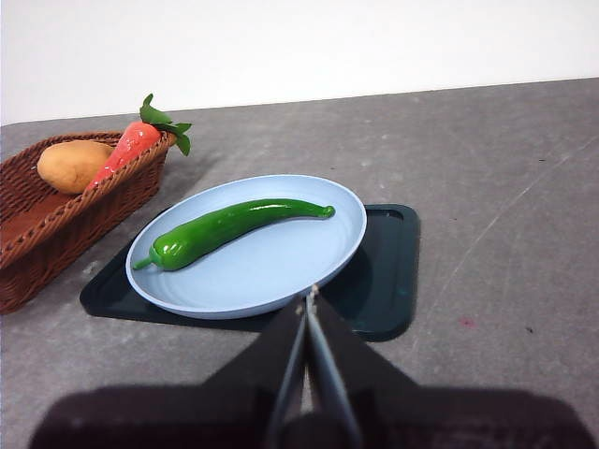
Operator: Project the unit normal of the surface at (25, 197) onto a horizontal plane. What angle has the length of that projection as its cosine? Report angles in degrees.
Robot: 16
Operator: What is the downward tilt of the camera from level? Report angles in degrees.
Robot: 32
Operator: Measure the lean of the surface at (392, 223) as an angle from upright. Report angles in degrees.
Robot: 88
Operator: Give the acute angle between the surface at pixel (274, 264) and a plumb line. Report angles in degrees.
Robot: 88
